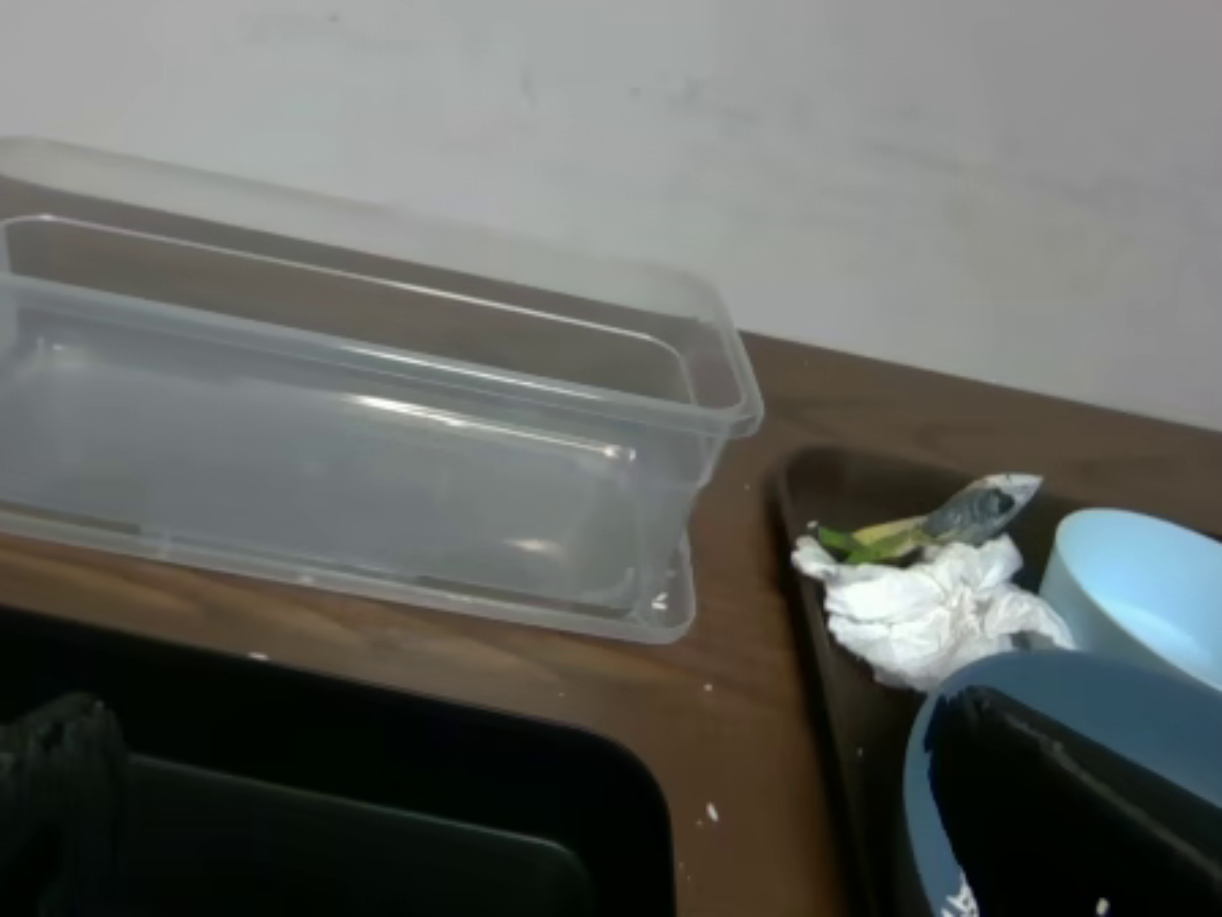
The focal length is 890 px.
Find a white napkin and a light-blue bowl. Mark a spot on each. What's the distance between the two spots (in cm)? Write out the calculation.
White napkin: pixel (926, 618), depth: about 34.8 cm
Light-blue bowl: pixel (1174, 604), depth: about 39.7 cm
Difference across the image: about 13.6 cm
Depth difference = 39.7 - 34.8 = 4.9 cm
Distance = sqrt(difference across the image^2 + depth difference^2) = sqrt(13.6^2 + 4.9^2) = 14.5 cm
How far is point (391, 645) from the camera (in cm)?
31.9
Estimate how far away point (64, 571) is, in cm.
31.8
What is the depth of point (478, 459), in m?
0.311
